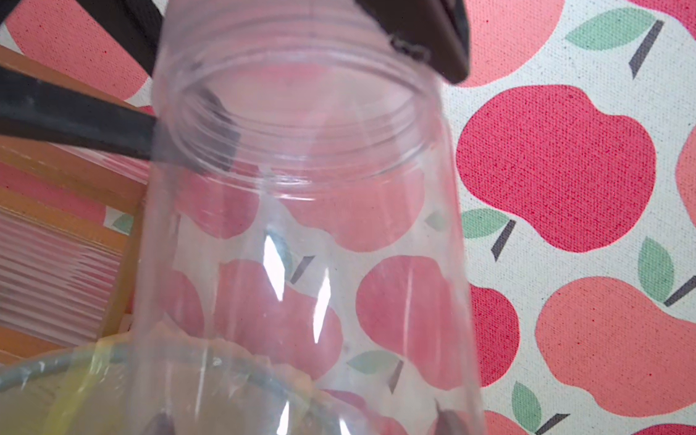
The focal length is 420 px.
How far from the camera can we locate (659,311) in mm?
495

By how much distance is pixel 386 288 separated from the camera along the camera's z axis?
2.64 inches

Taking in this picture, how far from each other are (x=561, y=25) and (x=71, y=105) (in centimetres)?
43.9

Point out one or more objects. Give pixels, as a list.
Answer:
- clear jar (299, 279)

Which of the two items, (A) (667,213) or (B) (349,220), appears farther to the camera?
(A) (667,213)

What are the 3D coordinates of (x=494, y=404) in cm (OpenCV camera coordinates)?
(17.8, 21.6, 55.3)

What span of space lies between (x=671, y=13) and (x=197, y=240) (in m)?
0.49

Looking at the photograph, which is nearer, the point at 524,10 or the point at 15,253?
the point at 15,253

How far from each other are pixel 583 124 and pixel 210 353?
467 millimetres

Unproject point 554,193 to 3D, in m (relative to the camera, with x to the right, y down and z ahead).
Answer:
(0.212, -0.025, 0.463)

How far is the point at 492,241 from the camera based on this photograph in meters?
0.48

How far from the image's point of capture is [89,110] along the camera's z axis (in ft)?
0.28

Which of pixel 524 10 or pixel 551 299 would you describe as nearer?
pixel 524 10

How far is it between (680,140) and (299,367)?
505 millimetres

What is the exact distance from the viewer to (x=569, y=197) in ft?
1.52

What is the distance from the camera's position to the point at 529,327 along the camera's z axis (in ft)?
1.69

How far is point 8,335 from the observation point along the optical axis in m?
0.25

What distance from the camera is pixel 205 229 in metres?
0.06
